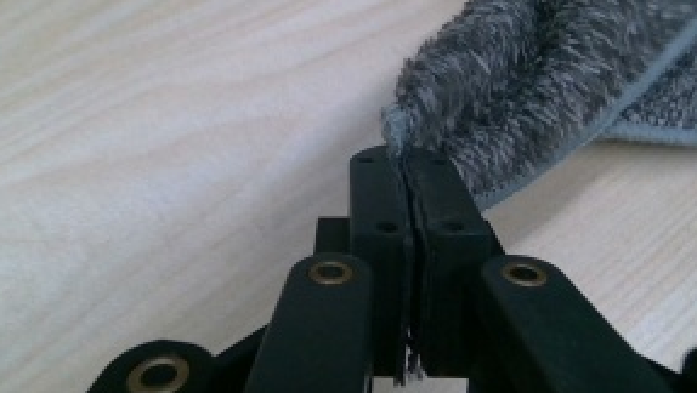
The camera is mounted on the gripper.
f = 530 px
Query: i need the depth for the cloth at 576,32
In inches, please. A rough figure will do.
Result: Roughly 5 in from the viewpoint.
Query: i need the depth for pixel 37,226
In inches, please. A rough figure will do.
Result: Roughly 5 in from the viewpoint.
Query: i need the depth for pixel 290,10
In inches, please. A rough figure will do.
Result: Roughly 6 in from the viewpoint.
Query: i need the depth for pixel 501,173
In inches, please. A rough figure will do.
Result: Roughly 5 in from the viewpoint.
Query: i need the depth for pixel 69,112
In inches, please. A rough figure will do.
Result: Roughly 5 in from the viewpoint.
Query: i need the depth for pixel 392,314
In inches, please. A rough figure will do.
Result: Roughly 3 in from the viewpoint.
